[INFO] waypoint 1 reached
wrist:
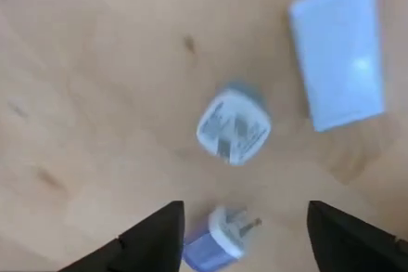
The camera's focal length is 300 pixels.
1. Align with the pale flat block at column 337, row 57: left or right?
Right
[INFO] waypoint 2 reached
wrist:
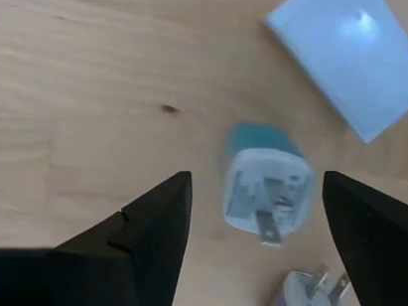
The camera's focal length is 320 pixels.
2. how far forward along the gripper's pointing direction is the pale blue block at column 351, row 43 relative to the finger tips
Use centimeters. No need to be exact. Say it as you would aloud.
Three centimetres
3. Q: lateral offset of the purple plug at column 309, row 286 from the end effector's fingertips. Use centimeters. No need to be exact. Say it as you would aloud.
Right: four centimetres
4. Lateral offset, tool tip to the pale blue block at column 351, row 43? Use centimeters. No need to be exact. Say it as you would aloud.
Right: four centimetres
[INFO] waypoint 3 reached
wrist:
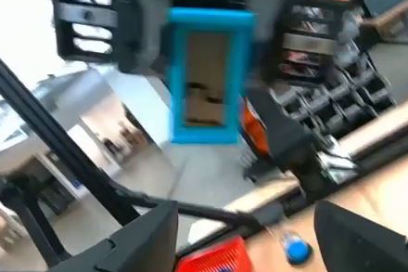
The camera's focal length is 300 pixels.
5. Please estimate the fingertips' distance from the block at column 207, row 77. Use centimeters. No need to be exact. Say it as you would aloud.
Seven centimetres
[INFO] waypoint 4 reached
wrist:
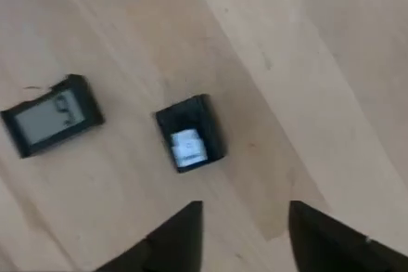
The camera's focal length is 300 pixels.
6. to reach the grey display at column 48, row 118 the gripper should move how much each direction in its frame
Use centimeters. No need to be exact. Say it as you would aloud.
Left: twelve centimetres; up: one centimetre; forward: ten centimetres
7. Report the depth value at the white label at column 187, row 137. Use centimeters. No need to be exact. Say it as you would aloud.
Seventeen centimetres
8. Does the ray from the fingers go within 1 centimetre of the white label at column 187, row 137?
No
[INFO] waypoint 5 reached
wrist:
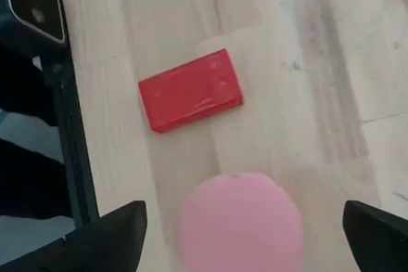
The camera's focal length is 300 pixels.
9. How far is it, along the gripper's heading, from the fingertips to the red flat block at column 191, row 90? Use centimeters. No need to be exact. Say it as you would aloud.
Ten centimetres
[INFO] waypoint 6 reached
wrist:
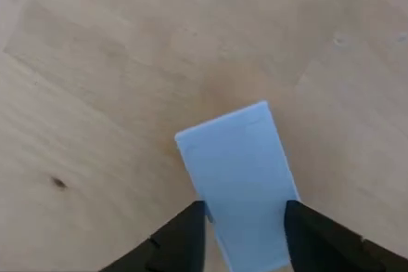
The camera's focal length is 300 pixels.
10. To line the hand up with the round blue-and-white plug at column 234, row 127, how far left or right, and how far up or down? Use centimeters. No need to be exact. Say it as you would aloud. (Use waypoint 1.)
Left: zero centimetres; up: two centimetres
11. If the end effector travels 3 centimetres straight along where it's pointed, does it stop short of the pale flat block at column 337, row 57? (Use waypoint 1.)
Yes
